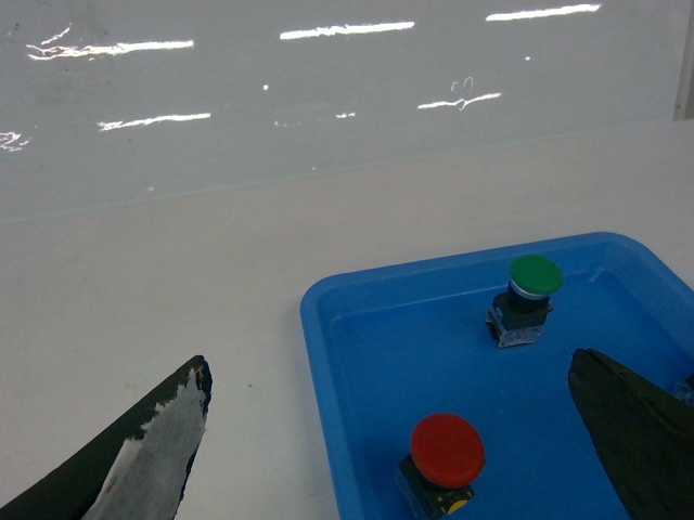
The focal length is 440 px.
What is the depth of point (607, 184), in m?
0.55
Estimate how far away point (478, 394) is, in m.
0.33
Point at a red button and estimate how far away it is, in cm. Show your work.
Position in the image: (447, 446)
Opposite edges: (411, 450), (484, 450)
Span in the image = 484 − 411 = 73 px
Actual span ≈ 3.7 cm
Depth = focal length × actual span / span in the image = 440 × 3.7 / 73 = 22.3 cm
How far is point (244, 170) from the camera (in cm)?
53.9
